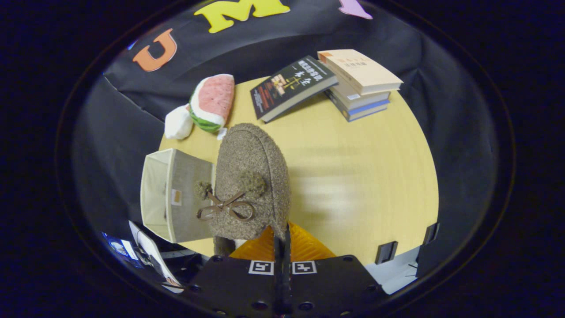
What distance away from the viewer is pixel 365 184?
0.991 feet

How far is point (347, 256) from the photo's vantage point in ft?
0.20

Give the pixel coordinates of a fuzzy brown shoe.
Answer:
(251,176)

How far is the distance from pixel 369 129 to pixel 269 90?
0.33 m

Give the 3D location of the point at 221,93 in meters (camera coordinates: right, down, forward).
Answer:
(-0.228, -0.271, 0.404)

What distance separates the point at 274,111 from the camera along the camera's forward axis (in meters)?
0.38

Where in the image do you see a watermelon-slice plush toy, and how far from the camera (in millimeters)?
[209,104], 372 millimeters

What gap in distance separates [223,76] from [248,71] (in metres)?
0.17

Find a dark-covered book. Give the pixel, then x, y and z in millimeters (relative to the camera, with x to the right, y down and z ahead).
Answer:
(291, 85), at (14, -244, 347)

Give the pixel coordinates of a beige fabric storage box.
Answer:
(170, 194)

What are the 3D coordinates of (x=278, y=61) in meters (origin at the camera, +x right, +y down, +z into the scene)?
(-0.037, -0.535, 0.500)

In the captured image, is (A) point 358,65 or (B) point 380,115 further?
(B) point 380,115

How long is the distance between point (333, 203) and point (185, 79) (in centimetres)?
93.6

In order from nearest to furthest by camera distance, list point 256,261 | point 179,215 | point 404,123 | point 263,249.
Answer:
1. point 256,261
2. point 263,249
3. point 179,215
4. point 404,123

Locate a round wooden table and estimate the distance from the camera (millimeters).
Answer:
(362,176), 310 millimeters

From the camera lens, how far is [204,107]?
1.197 feet

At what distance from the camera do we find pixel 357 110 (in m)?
0.32

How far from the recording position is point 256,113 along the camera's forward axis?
40.0 cm

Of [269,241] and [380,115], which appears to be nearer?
[269,241]

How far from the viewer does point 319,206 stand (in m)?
0.30

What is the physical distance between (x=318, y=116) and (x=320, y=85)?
112 millimetres

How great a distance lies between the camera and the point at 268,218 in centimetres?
11.1
